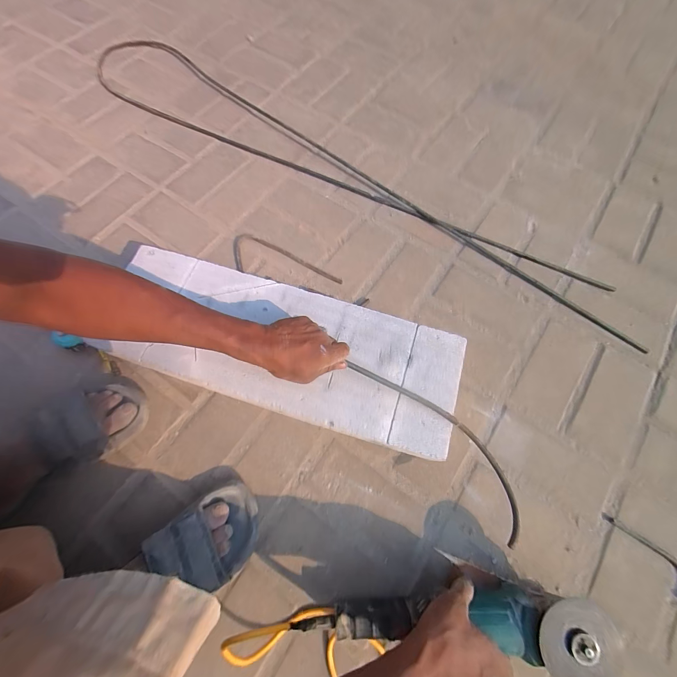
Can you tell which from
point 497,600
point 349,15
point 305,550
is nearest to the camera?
point 497,600

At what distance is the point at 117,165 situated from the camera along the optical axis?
0.729m

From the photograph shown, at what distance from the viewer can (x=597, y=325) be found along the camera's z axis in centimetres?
56.6

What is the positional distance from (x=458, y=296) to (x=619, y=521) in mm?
429

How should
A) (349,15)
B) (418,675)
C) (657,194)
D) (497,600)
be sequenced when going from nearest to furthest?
1. (418,675)
2. (497,600)
3. (657,194)
4. (349,15)

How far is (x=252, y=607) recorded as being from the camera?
0.430 m

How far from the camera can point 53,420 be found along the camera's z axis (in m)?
0.459

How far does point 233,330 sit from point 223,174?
52.5cm

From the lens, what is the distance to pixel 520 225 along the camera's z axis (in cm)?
64.6

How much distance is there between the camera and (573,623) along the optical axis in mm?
351

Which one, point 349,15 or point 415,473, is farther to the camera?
point 349,15

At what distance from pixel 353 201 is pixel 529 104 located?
1.619 ft

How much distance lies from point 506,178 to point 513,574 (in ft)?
2.502

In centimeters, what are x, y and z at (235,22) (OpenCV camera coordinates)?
(-30.8, -94.8, 91.3)

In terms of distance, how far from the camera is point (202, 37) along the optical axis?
0.914m

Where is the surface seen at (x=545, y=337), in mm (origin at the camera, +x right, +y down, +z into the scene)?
(385, -1, 567)

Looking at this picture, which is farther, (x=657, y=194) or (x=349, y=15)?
(x=349, y=15)

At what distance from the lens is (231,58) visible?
87.0 centimetres

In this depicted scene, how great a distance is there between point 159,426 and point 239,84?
90.1 centimetres

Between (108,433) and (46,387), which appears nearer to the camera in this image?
(108,433)

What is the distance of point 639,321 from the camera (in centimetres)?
56.3

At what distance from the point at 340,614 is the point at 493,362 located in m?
0.453

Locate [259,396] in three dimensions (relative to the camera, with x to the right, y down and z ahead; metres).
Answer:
(-0.120, 0.089, 0.465)
